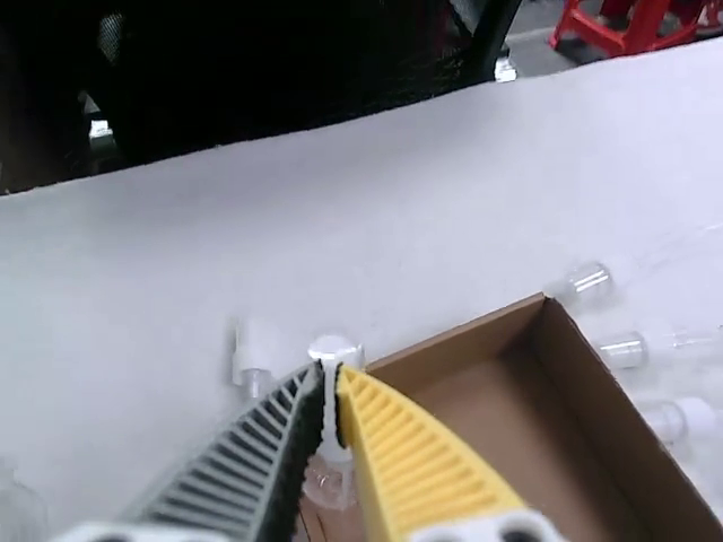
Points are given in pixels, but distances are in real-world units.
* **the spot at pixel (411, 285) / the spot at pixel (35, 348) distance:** 23.9 cm
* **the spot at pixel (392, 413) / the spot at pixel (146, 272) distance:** 27.9 cm
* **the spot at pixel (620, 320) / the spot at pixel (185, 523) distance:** 30.5 cm
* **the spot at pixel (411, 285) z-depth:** 33.6 cm
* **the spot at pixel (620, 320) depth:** 31.8 cm
